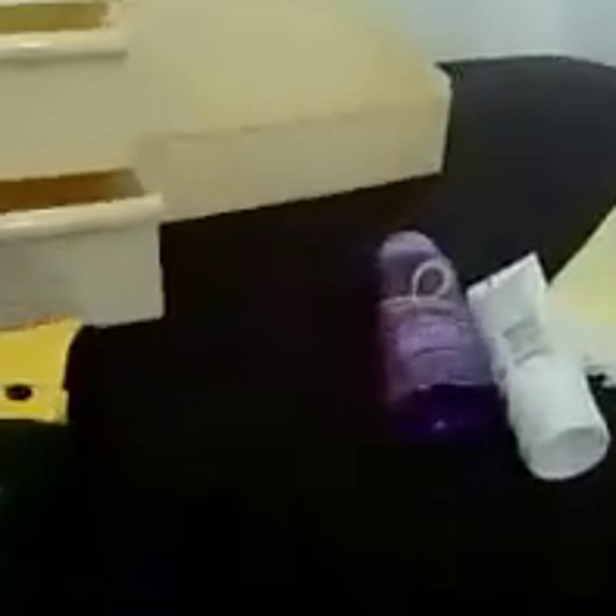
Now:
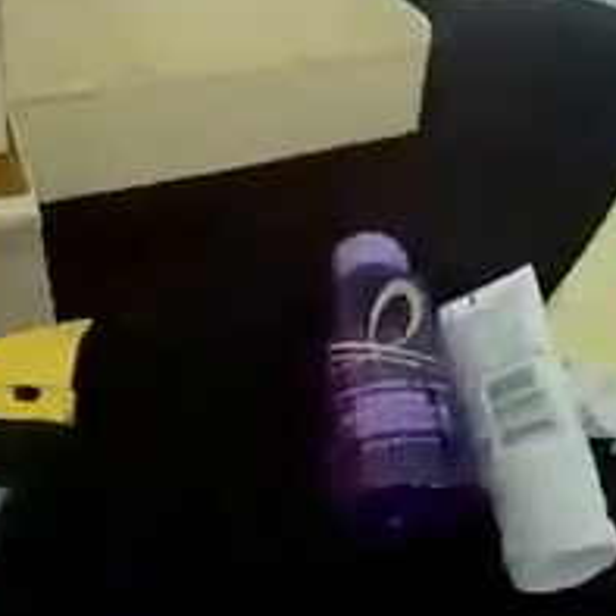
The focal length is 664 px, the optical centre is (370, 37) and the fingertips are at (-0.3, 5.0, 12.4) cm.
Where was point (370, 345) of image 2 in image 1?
[412, 297]
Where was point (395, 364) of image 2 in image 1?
[432, 308]
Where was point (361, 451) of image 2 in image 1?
[408, 365]
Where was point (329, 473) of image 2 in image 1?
[385, 386]
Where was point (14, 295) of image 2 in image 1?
[136, 278]
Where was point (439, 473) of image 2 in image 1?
[467, 374]
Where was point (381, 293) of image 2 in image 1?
[419, 266]
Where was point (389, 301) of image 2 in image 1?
[425, 271]
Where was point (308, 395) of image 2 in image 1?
[366, 339]
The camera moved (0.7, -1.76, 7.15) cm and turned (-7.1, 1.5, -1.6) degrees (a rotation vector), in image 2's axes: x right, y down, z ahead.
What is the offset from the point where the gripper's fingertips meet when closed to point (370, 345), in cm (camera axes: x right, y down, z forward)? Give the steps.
In image 1: (412, 297)
Lens distortion: noticeable, but triangulation still works here
With the camera's turn undone = (412, 297) rotated by (7.1, -1.5, 1.6) degrees = (387, 207)
Disparity in y = 207 - 345 = -138 px
Pixels from centre = 207 - 37 = 170 px
Depth = (focal length * move down - pixels from centre * move ahead) / disparity = (664 * (-1.76) - 170 * 7.15) / (-138) = (-1168.64 - 1215.5) / (-138) = -2384.14 / (-138) = 17.3 cm
Right of the camera: about 0.0 cm
Down from the camera: about 8.7 cm
From the fingertips = (right, down, depth) - fingertips = (0.0, 8.7, 17.3) - (-0.3, 5.0, 12.4) = (0.3, 3.7, 4.9) cm
Between the fingers? no
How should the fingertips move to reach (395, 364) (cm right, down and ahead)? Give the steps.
In image 1: (432, 308)
Lens distortion: noticeable, but triangulation still works here
With the camera's turn undone = (432, 308) rotated by (7.1, -1.5, 1.6) degrees = (406, 217)
Disparity in y = 217 - 364 = -147 px
Pixels from centre = 217 - 37 = 180 px
Depth = (focal length * move down - pixels from centre * move ahead) / disparity = (664 * (-1.76) - 180 * 7.15) / (-147) = (-1168.64 - 1287) / (-147) = -2455.64 / (-147) = 16.7 cm
Right of the camera: about 0.7 cm
Down from the camera: about 9.0 cm
From the fingertips = (right, down, depth) - fingertips = (0.7, 9.0, 16.7) - (-0.3, 5.0, 12.4) = (1.0, 4.0, 4.3) cm
Between the fingers? no
